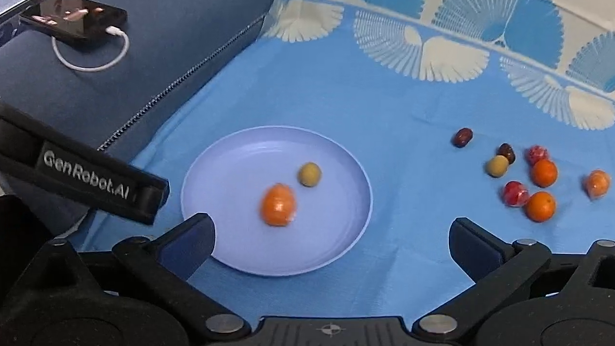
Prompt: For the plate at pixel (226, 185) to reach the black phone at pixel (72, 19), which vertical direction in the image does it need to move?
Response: up

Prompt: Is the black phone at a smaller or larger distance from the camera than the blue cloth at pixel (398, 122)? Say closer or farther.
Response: closer

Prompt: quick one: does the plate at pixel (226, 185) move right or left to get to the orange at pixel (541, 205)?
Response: right

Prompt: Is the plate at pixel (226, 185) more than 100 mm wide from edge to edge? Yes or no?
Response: Yes.

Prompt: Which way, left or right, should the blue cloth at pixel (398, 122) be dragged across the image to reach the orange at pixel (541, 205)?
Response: right

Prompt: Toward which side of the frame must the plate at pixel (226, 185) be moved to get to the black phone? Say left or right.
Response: left

